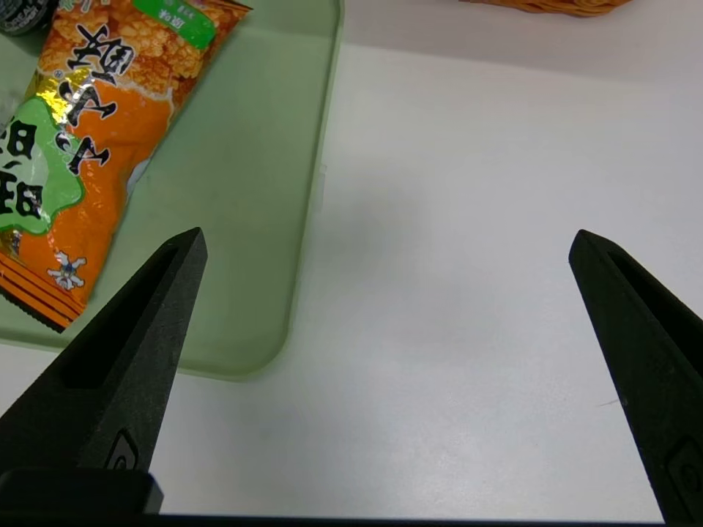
orange snack bag position in the image: <71, 154>
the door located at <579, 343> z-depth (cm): not visible
true distance point <473, 264> to point <636, 47> (cm): 18.3
